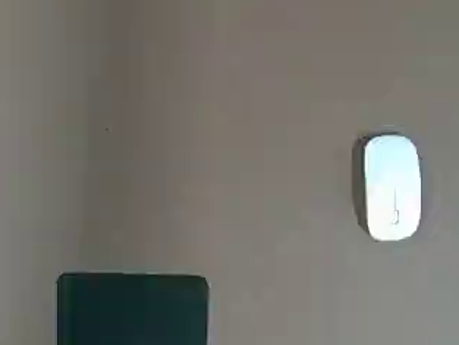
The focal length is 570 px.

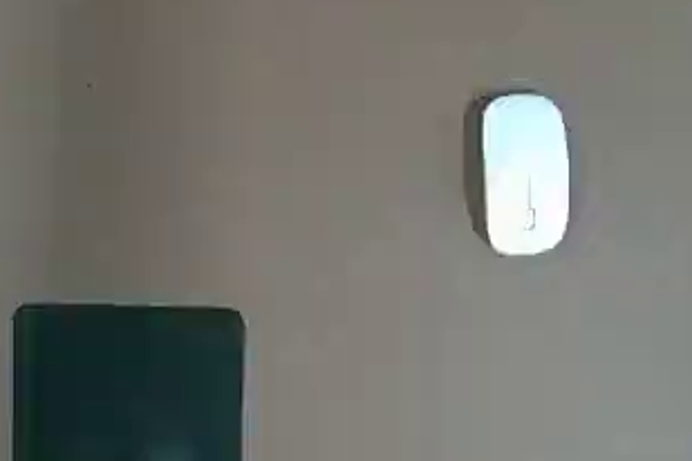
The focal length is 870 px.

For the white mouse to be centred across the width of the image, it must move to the left.
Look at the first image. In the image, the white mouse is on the right.
